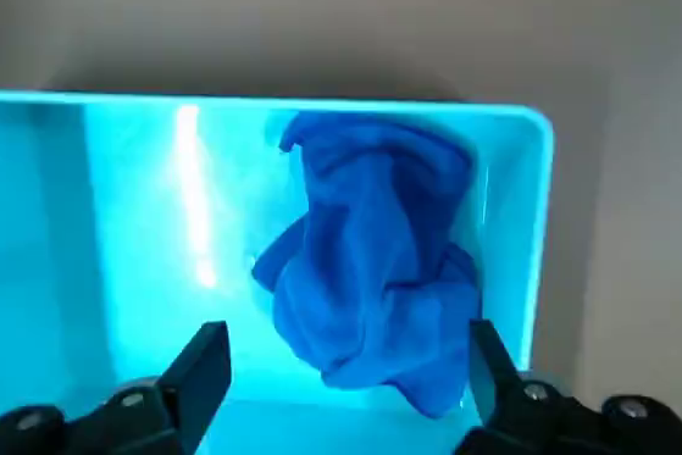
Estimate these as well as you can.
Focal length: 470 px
**Estimate depth: the dark blue cloth rag. I need it in cm. Round it. Digits only.**
25

**Can you confirm the jaws are lined up with the dark blue cloth rag to within 1 cm? Yes or no?**
no

